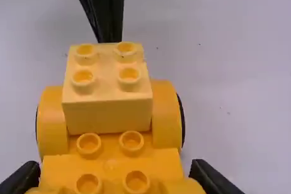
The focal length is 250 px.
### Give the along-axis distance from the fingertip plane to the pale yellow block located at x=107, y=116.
0.6 cm

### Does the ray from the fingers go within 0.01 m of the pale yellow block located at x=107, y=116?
no

